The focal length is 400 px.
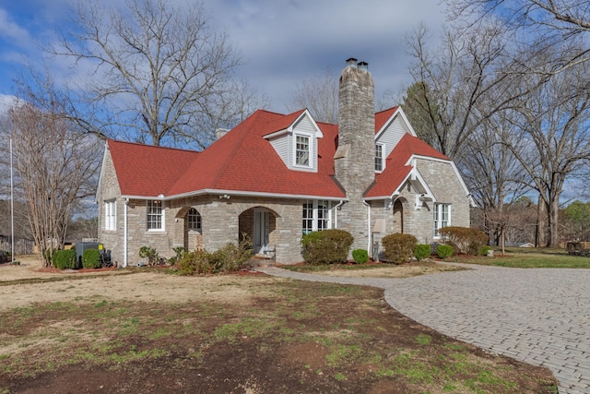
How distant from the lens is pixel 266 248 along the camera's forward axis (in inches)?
736

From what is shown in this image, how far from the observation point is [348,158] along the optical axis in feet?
62.3

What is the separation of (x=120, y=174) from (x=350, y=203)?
35.3 feet

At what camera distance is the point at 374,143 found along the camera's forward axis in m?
20.0

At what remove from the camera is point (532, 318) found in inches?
302

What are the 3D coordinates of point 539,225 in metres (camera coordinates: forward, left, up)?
(32.91, -20.29, -2.37)

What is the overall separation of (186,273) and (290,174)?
6406mm

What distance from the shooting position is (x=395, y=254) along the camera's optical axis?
17.5 metres

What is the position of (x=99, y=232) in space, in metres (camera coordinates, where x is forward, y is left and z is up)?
(20.80, 10.26, -1.84)

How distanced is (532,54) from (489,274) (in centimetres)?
742

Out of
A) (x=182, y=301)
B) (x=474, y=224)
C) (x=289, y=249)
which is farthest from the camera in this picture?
(x=474, y=224)

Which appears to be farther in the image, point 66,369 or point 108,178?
point 108,178

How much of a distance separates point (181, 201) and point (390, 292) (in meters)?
10.6

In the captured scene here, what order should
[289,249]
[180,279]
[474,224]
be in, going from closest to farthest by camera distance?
[180,279] → [289,249] → [474,224]

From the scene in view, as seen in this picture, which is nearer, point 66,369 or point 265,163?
point 66,369

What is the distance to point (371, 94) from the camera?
19.7m

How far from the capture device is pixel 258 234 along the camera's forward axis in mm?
19672

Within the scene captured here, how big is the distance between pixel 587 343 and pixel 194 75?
93.5 feet

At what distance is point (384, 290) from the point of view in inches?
425

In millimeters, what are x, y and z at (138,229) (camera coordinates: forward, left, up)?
(17938, 7060, -1458)

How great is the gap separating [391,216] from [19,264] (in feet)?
61.4

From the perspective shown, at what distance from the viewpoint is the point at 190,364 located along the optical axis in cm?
517
